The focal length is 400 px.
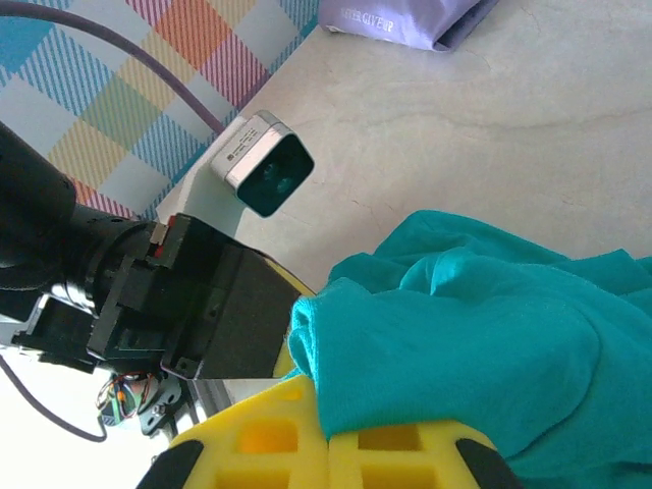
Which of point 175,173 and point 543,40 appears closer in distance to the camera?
point 543,40

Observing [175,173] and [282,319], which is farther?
[175,173]

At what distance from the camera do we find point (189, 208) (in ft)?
0.624

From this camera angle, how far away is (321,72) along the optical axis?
57.2 cm

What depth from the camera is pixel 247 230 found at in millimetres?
505

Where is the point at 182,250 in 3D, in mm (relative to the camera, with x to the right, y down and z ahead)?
(-57, 2, 165)

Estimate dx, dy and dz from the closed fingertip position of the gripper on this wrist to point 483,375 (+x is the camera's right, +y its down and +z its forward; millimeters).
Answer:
(32, -8, -10)

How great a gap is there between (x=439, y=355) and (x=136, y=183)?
713 millimetres

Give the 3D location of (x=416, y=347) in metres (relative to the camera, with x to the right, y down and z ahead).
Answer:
(0.020, 0.022, 0.085)

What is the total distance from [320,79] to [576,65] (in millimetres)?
324

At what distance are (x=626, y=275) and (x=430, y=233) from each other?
133mm

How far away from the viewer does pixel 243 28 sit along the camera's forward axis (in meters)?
0.651

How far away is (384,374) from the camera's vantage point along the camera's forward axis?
0.248ft

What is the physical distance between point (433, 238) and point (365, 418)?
26.5 centimetres

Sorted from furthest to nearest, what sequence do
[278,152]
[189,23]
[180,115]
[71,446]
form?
[180,115] > [189,23] > [71,446] > [278,152]

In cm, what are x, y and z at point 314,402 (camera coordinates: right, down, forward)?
(-0.1, 2.9, 7.5)

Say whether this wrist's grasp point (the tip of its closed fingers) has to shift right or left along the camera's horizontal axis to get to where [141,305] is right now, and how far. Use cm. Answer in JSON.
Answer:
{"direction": "left", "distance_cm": 7.2}

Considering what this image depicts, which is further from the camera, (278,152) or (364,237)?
(364,237)

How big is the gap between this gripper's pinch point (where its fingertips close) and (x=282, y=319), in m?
0.074

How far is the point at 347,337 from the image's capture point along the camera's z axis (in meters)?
0.082

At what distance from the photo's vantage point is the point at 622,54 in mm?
324

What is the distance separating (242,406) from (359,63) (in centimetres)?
53.5

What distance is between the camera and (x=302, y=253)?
0.431 m

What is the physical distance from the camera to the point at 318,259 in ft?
1.357

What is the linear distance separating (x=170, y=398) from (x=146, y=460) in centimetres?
6.9

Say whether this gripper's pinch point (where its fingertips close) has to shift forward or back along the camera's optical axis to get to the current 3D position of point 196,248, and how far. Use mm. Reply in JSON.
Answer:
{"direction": "forward", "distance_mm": 79}

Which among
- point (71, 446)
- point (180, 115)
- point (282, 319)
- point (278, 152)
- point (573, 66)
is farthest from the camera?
point (180, 115)
